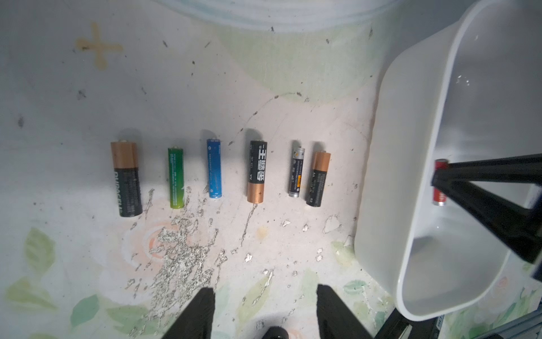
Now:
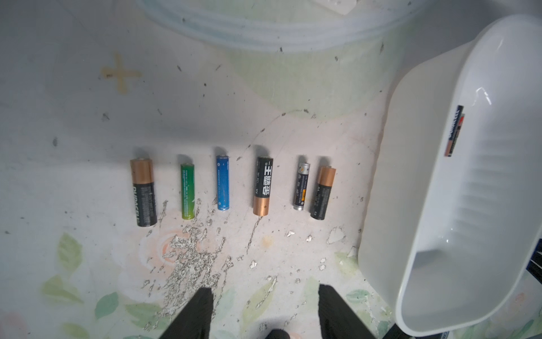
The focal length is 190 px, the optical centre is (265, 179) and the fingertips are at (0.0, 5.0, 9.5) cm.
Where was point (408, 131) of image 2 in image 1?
[400, 114]
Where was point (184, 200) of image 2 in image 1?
[173, 187]
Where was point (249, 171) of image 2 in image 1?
[242, 157]
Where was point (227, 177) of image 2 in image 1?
[219, 162]
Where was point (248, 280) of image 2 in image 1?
[243, 275]
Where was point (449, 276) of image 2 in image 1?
[442, 262]
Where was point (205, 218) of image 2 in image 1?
[195, 208]
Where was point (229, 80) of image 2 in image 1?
[219, 59]
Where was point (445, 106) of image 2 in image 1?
[435, 88]
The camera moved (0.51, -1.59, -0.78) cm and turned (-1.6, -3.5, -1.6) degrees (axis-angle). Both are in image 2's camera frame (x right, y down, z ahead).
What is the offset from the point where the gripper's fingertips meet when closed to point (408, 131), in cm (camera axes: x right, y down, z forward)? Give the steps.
Same point in image 1: (400, 114)
Lens distortion: small
With the camera's turn undone = (400, 114) rotated by (1.6, 3.5, 1.6) degrees = (422, 109)
Shift in y = 109 − 131 = -22 px
Pixels from centre = 109 − 179 = -70 px
Depth = (focal length × move down − pixels from centre × move ahead) / shift = (190 × (-1.59) − (-70) × (-0.78)) / (-22) = (-302.1 − 54.6) / (-22) = -356.7 / (-22) = 16.2 cm
Right of the camera ≈ 12.2 cm
Down from the camera ≈ -3.9 cm
From the fingertips = (right, down, depth) − fingertips = (12.2, -3.9, 16.2) − (0.0, 5.0, 9.5) = (12.2, -8.9, 6.7) cm
Between the fingers? no
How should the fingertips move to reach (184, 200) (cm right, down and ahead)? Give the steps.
Same point in image 1: (173, 187)
Lens distortion: small
With the camera's turn undone = (173, 187) rotated by (1.6, 3.5, 1.6) degrees = (187, 179)
Shift in y = 179 − 200 = -21 px
Pixels from centre = 179 − 179 = 0 px
Depth = (focal length × move down − pixels from centre × move ahead) / shift = (190 × (-1.59) − 0 × (-0.78)) / (-21) = (-302.1 − 0) / (-21) = -302.1 / (-21) = 14.4 cm
Right of the camera = (x − centre x) × depth / focal length = (184 − 265) × 14.4 / 190 = -6.1 cm
Down from the camera = (y − centre y) × depth / focal length = (200 − 179) × 14.4 / 190 = 1.6 cm
From the fingertips = (right, down, depth) − fingertips = (-6.1, 1.6, 14.4) − (0.0, 5.0, 9.5) = (-6.1, -3.4, 4.9) cm
Between the fingers? no
